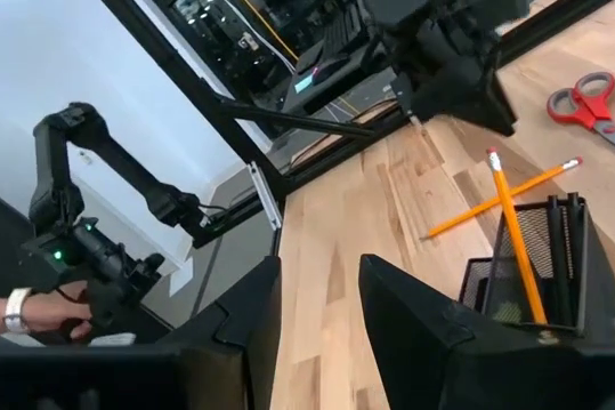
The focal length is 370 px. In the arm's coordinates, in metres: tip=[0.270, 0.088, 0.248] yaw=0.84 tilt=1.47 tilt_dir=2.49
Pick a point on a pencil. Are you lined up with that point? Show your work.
Pencil: at (575, 161)
Where the gripper would land, going straight down: below the image
Offset right in the image ≈ 0.195 m
Offset up in the image ≈ 0.297 m
Image right, in the arm's axes = (cos(yaw), sin(yaw)) = (cos(0.84), sin(0.84)) = (0.667, 0.745)
Image up, in the arm's axes = (-sin(yaw), cos(yaw)) = (-0.745, 0.667)
Move = offset right · image right + offset up · image up = 0.195 · (0.667, 0.745) + 0.297 · (-0.745, 0.667) = (-0.091, 0.343) m
Goal = tip + move = (0.270, 0.088) + (-0.091, 0.343) = (0.179, 0.431) m
Distance to move = √((-0.091)² + 0.343²) = 0.355 m
Lined up (within 0.02 m)? 0.355 ≥ 0.02, so no
